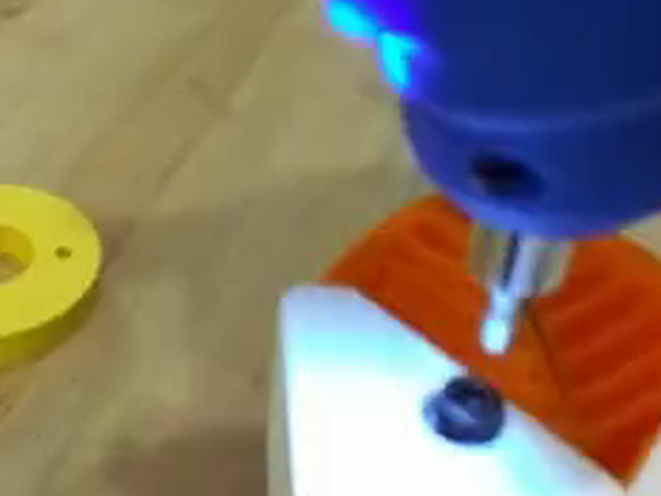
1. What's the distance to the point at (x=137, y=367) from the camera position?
Maybe 0.374 m.
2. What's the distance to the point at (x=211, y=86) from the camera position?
Maybe 0.525 m.
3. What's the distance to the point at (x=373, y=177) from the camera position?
Maybe 0.483 m.
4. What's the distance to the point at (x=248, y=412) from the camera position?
Maybe 0.365 m.
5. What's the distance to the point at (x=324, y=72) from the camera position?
Maybe 0.551 m.
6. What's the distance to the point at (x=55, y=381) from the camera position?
Maybe 0.364 m.
